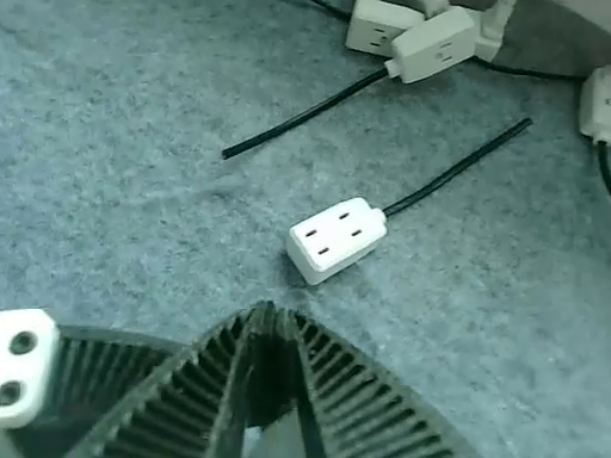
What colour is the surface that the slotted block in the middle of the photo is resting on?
Grey
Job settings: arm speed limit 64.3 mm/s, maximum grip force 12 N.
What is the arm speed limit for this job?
64.3 mm/s
In this picture, how far from the camera is the spot at pixel (84, 392)? (in cm) Number only.
11.8
How far are the spot at pixel (355, 175) and the spot at pixel (560, 242) from each other? (in cm) Number only.
12.0
What's the as-the-crow-flies distance from the loose white outlet socket located at (337, 241) to the spot at pixel (84, 392)? (in cm) Number only.
14.9
distance camera the loose white outlet socket located at (337, 241)
(in cm) Number only.
25.0
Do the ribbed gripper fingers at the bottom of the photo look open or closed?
The gripper looks closed, with its finger tips together.
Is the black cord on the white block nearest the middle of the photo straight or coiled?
Straight
